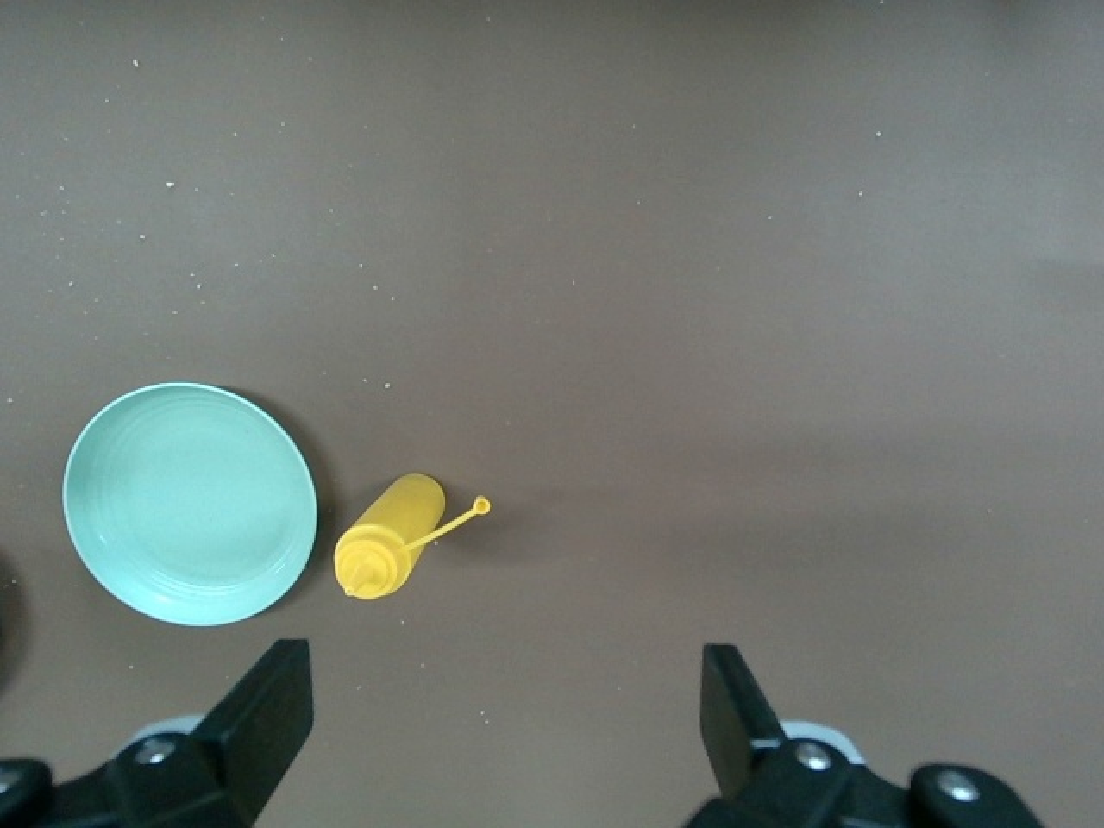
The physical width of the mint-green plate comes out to 197 mm.
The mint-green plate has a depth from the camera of 542 mm.
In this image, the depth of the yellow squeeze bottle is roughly 403 mm.
